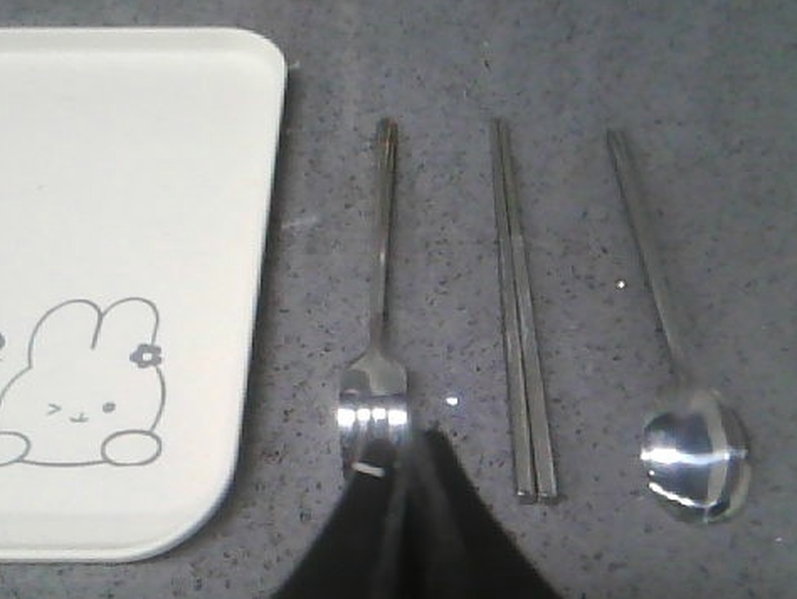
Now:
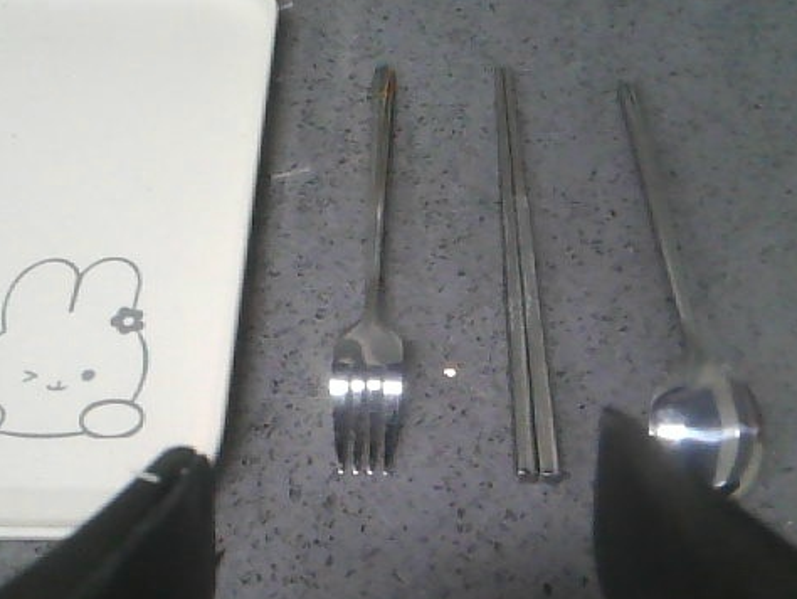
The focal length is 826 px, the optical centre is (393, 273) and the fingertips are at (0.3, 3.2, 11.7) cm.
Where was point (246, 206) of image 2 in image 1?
[257, 248]
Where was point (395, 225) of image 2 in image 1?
[398, 264]
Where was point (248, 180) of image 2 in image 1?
[259, 225]
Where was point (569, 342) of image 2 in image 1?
[564, 371]
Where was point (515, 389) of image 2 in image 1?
[513, 416]
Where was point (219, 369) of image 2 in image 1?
[233, 400]
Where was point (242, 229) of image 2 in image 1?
[254, 270]
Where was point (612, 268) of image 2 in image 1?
[605, 301]
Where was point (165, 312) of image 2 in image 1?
[182, 347]
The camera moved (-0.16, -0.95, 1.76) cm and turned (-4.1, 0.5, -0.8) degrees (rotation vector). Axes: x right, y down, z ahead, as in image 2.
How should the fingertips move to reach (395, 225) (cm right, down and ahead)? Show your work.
Same point in image 1: (398, 264)
Lens distortion: small, but the parallax is too slight for a reliable depth
Depth ≈ 32.0 cm
Right of the camera = (x - centre x) · depth / focal length = (395 - 393) · 32.0 / 826 = 0.1 cm
Down from the camera = (y - centre y) · depth / focal length = (225 - 273) · 32.0 / 826 = -1.9 cm
Offset = (right, down, depth) - fingertips = (0.1, -1.9, 32.0) - (0.3, 3.2, 11.7) = (-0.2, -5.1, 20.3) cm
If I closed now, would that point be between the fingertips? no
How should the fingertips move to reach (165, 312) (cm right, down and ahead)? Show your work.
Same point in image 1: (182, 347)
Lens distortion: small
Corrected for the turn = (182, 347) rotated by (4.1, -0.5, 0.8) degrees = (175, 285)
Parallax in y = 285 - 312 = -27 px
Pixels from centre = 285 - 273 = 12 px
Depth = (focal length · move down - pixels from centre · move ahead) / parallax = (826 · (-0.95) - 12 · 1.76) / (-27) = (-784.7 - 21.12) / (-27) = -805.82 / (-27) = 29.8 cm
Right of the camera = (x - centre x) · depth / focal length = (165 - 393) · 29.8 / 826 = -8.2 cm
Down from the camera = (y - centre y) · depth / focal length = (312 - 273) · 29.8 / 826 = 1.4 cm
Offset = (right, down, depth) - fingertips = (-8.2, 1.4, 29.8) - (0.3, 3.2, 11.7) = (-8.5, -1.8, 18.1) cm
If I closed now, would that point be between the fingertips? no
